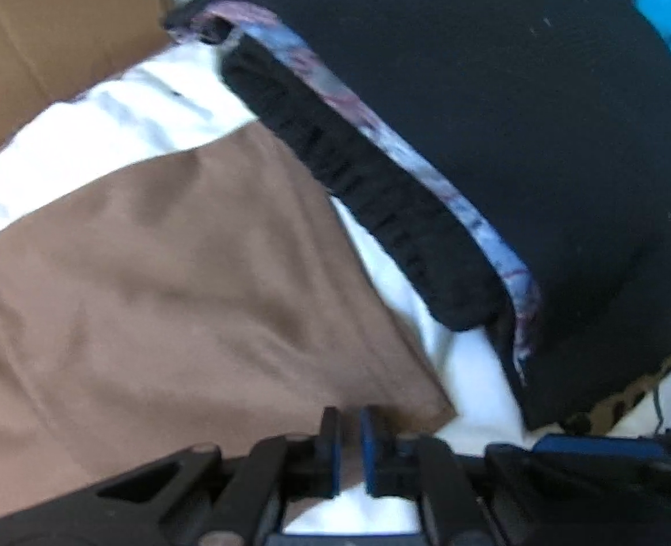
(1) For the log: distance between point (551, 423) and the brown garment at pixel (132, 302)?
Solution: around 180mm
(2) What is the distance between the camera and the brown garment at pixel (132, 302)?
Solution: around 170mm
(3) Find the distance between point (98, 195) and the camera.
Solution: around 193mm
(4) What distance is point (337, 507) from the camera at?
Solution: around 138mm
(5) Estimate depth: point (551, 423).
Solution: around 143mm
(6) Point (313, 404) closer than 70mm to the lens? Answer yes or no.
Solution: no
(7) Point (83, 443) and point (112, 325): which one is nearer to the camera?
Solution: point (83, 443)
